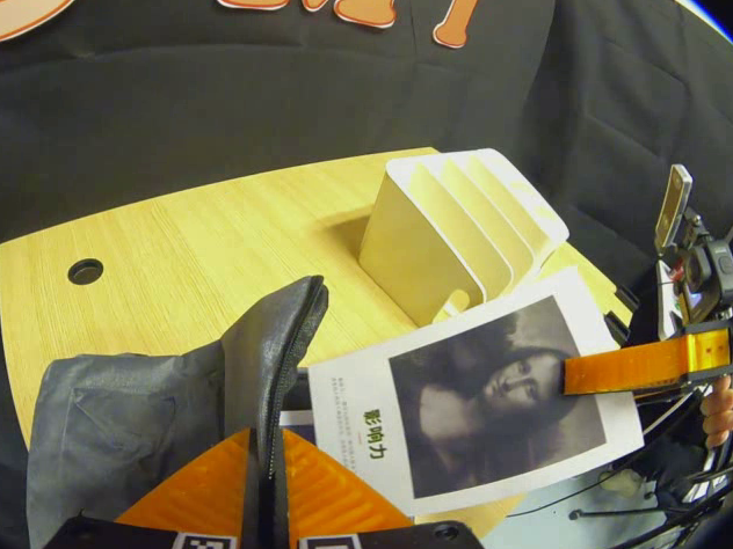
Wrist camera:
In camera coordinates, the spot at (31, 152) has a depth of 34.5 centimetres.
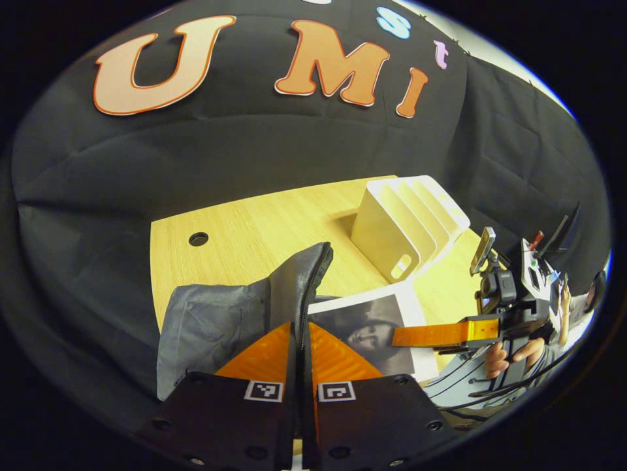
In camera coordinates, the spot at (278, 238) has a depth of 58.1 centimetres.
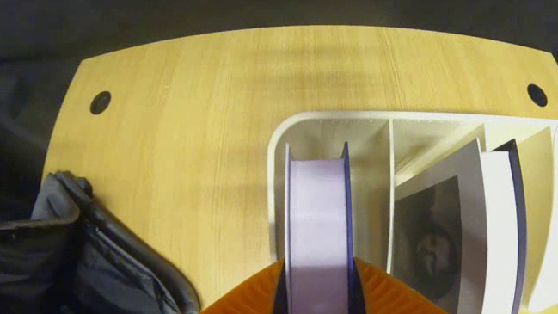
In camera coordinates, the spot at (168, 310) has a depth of 28.7 centimetres.
